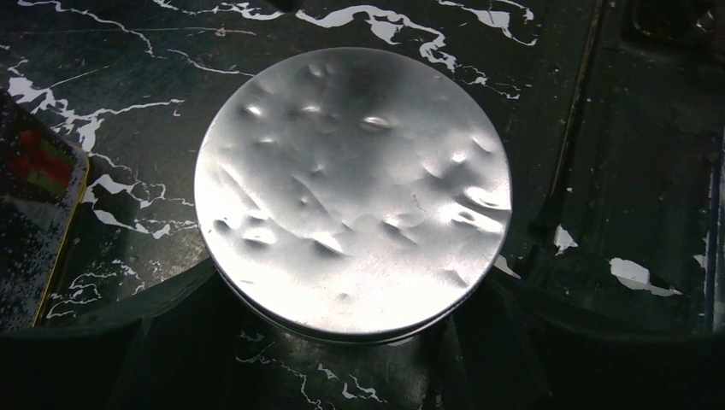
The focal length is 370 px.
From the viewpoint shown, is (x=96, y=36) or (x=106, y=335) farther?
(x=96, y=36)

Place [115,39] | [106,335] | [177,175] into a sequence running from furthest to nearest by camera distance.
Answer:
[115,39] > [177,175] > [106,335]

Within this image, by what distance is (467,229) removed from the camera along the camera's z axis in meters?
0.085

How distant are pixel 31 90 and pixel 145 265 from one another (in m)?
0.124

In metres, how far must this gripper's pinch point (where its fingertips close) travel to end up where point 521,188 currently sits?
0.086

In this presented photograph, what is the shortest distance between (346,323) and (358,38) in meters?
0.170

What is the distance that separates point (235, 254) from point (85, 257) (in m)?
0.115

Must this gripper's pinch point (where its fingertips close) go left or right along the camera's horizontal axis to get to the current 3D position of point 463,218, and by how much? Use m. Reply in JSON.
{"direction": "right", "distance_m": 0.028}

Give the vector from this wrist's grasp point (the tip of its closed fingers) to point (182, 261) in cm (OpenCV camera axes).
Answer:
(-7.1, 0.5, 0.6)

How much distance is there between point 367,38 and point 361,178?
5.52 inches

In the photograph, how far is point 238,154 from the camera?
9.3 centimetres

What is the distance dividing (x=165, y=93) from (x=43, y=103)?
0.063 m

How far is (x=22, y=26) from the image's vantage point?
0.208 m

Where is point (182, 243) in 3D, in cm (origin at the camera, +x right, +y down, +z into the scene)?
(-7.5, 1.5, 15.8)

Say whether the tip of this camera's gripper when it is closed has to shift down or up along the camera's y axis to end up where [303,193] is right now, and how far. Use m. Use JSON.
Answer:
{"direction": "up", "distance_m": 0.021}

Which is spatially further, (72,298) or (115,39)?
(115,39)

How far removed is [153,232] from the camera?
160mm

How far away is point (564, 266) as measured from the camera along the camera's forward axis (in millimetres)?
156

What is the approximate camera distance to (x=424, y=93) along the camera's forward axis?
0.325 ft

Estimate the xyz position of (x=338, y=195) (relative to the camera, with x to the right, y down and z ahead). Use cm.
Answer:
(-0.4, -0.3, 8.9)

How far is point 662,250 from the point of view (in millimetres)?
157

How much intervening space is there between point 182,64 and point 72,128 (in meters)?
0.063

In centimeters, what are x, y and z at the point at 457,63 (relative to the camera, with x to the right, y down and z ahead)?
(5.4, -7.6, 19.4)

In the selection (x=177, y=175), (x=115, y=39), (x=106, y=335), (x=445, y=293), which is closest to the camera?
(x=106, y=335)

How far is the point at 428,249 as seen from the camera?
84mm

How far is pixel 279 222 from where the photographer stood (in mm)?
86

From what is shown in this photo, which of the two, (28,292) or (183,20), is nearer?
(28,292)
